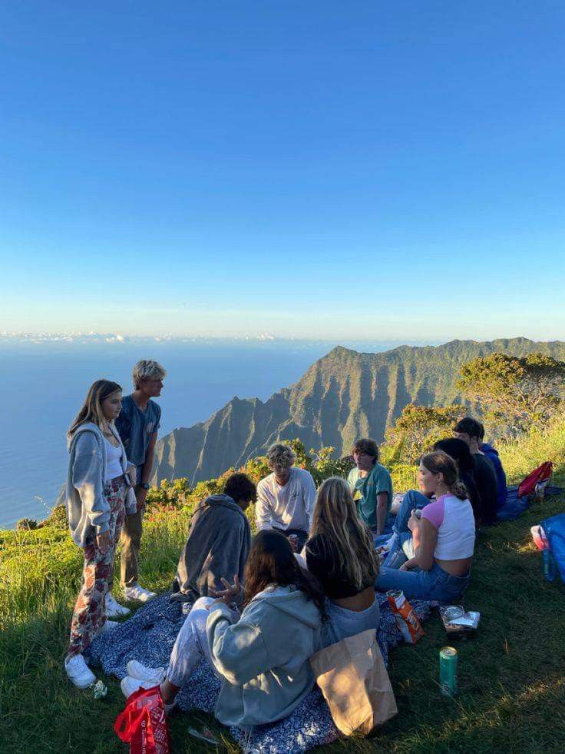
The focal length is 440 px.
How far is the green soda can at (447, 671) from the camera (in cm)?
266.4
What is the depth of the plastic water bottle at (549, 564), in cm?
386.5
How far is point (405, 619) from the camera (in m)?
3.219
